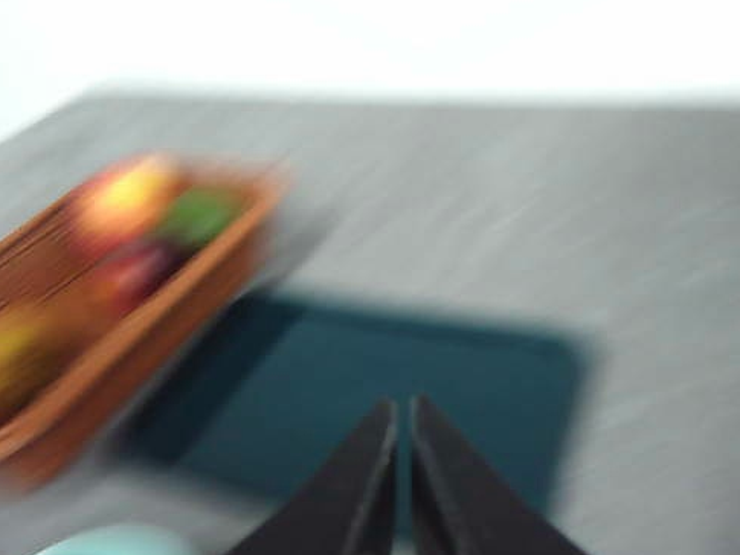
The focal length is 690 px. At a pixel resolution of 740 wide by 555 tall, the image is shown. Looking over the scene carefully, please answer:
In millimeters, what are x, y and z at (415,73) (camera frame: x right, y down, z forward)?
(52, -233, 778)

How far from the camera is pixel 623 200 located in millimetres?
533

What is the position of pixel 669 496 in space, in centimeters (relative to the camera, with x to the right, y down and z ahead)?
(14.7, 10.8, 33.7)

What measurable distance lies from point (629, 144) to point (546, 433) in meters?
0.33

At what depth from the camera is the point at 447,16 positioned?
72.0 cm

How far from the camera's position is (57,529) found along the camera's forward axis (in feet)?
1.30

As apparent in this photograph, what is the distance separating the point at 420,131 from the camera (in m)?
0.68

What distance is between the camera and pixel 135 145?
30.80 inches

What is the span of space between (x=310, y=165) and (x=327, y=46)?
21.1 cm

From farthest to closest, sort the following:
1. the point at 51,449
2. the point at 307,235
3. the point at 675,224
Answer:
the point at 307,235 → the point at 675,224 → the point at 51,449

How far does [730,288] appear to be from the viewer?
437 mm

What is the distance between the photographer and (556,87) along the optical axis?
704 millimetres

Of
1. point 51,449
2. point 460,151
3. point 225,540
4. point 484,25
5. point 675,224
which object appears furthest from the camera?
point 484,25

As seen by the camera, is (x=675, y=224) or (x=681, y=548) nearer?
(x=681, y=548)

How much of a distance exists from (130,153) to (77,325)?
0.31 m

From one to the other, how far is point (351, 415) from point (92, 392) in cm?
14.8

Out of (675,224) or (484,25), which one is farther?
(484,25)

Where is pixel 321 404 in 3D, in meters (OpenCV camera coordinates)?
(-0.030, 0.078, 0.423)

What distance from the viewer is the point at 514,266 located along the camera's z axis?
495mm

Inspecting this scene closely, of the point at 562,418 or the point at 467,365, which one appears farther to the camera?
the point at 467,365

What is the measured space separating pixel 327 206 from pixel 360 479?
52.4cm

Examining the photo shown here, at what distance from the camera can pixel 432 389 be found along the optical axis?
41.5 centimetres

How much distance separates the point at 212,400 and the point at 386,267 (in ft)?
0.53
